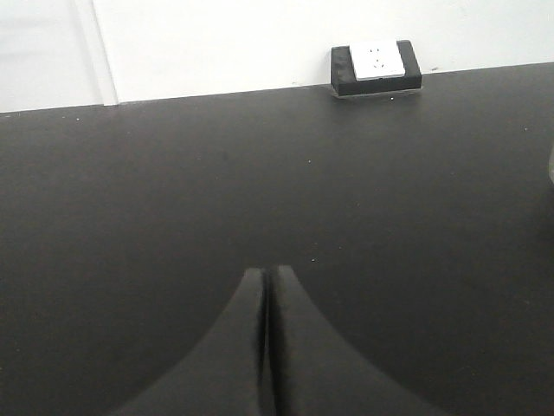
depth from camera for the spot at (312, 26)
Estimated at 790 millimetres.
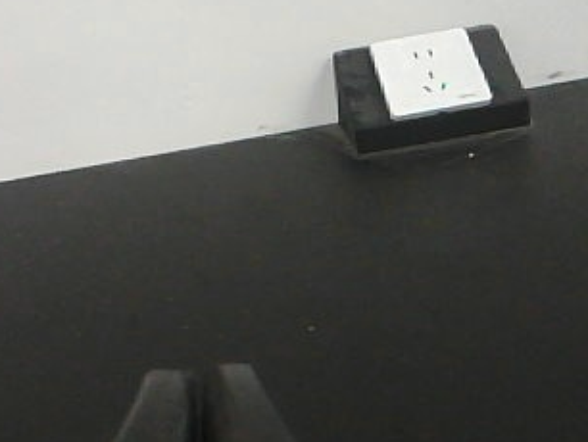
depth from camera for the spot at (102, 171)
Estimated at 844 millimetres.
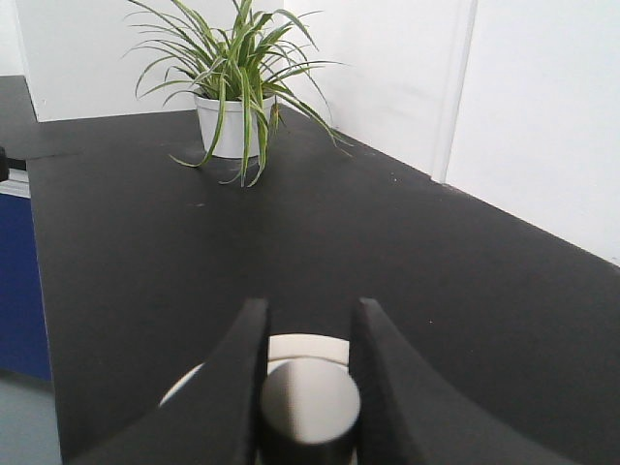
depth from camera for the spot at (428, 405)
Estimated at 74 millimetres.
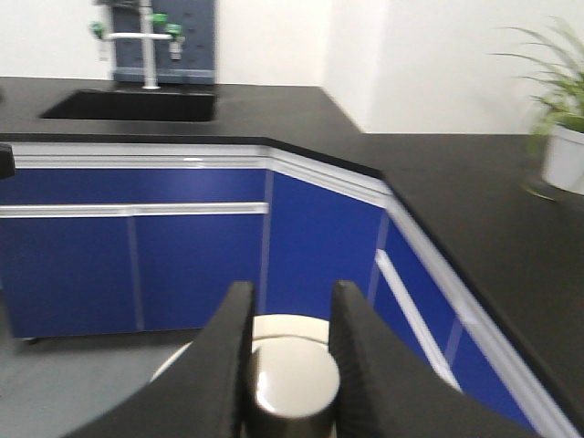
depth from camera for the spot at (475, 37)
Estimated at 1207 millimetres.
